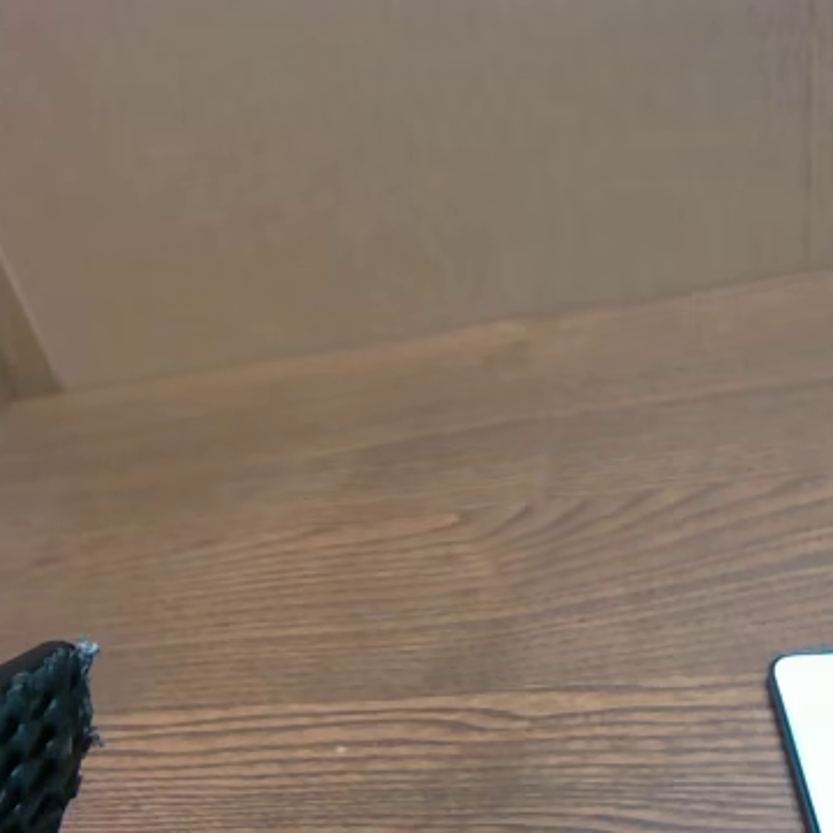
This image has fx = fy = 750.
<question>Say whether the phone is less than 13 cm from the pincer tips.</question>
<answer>no</answer>
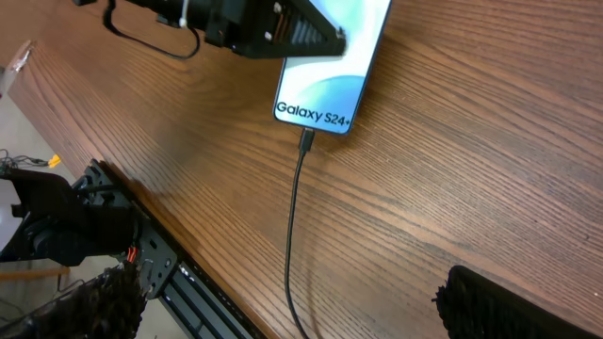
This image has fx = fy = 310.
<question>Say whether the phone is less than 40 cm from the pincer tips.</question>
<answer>yes</answer>
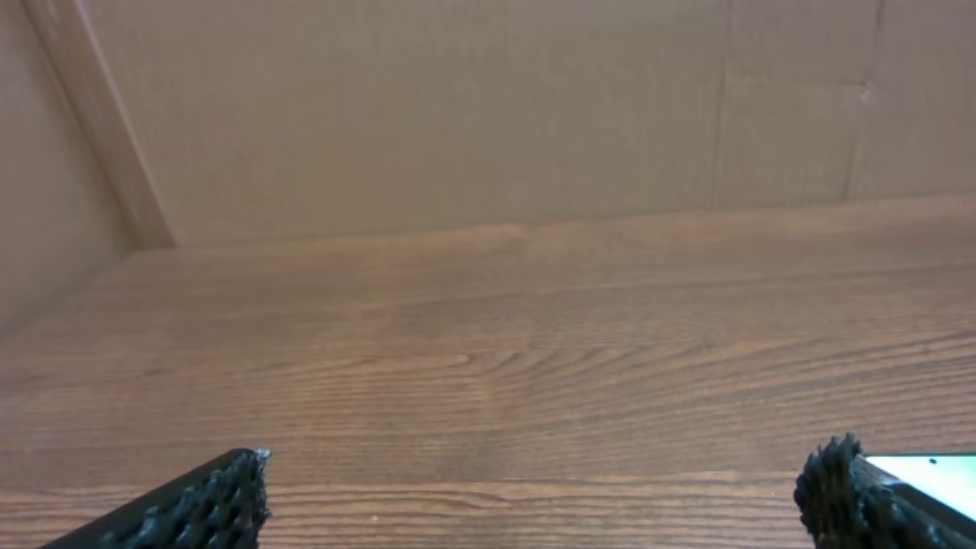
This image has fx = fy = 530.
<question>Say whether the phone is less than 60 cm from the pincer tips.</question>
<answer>yes</answer>
